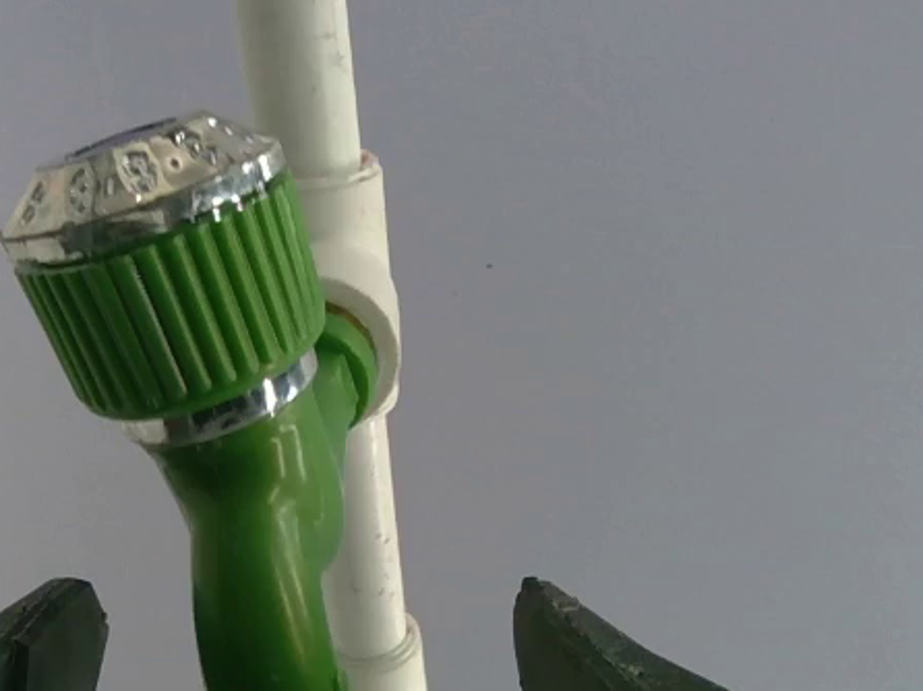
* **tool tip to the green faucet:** 7 centimetres
